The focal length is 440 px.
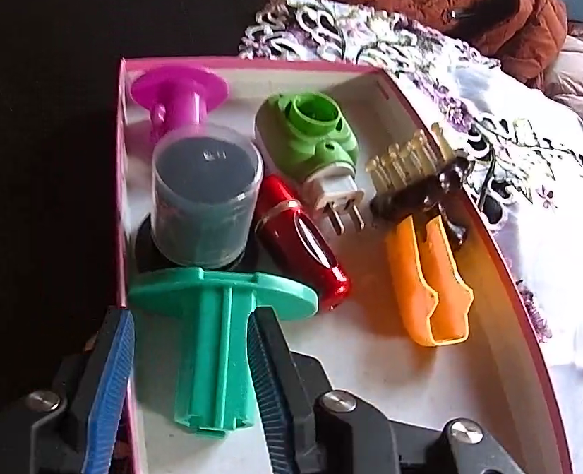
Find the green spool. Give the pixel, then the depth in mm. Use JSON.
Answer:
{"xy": [221, 339], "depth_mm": 149}

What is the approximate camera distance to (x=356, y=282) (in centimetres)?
22.1

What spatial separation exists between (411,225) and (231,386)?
0.122 metres

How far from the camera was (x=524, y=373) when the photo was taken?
0.198 metres

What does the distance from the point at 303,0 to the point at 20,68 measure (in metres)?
0.259

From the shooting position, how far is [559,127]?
1.389 ft

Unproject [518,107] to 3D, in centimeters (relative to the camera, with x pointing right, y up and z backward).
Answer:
(24.8, 12.6, -40.2)

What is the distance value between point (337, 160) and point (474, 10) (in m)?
0.600

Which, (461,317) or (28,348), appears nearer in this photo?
(28,348)

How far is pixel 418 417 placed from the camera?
0.188m

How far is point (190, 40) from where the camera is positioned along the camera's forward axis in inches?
12.57

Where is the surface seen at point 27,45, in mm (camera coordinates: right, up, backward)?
(-204, 153, -274)

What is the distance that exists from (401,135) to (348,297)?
127 mm

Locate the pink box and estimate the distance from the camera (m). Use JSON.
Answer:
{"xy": [521, 318], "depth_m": 0.203}

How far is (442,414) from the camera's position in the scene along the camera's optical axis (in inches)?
7.55

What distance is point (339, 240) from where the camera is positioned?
234 millimetres

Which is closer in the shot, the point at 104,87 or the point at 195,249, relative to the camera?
the point at 195,249

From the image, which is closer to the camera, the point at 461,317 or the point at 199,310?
the point at 199,310

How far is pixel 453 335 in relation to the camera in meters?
0.199
